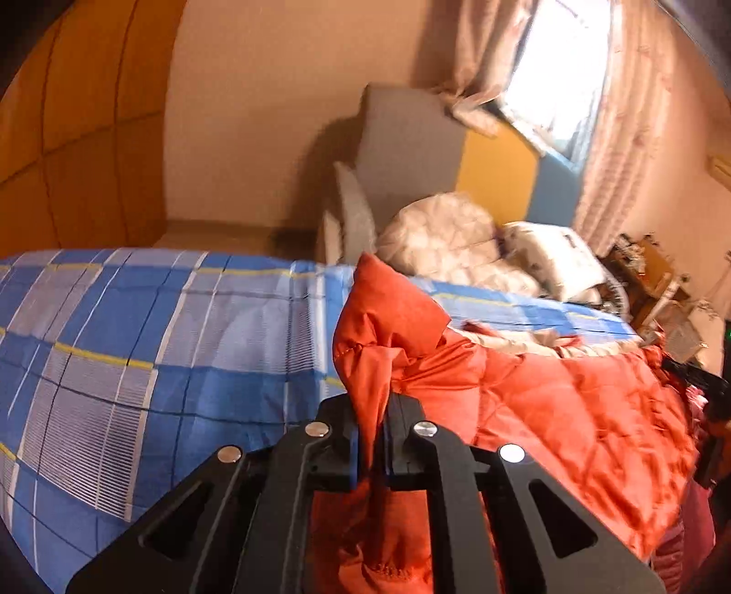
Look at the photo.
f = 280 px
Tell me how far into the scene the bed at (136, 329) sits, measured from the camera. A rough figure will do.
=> 24 cm.
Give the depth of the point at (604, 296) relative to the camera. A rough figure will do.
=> 95 cm.
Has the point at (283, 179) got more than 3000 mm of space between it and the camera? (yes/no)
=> No.
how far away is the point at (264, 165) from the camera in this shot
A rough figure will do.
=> 111 cm.
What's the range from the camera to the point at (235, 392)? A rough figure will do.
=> 22 cm.
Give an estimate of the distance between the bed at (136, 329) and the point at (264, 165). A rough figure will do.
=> 111 cm.
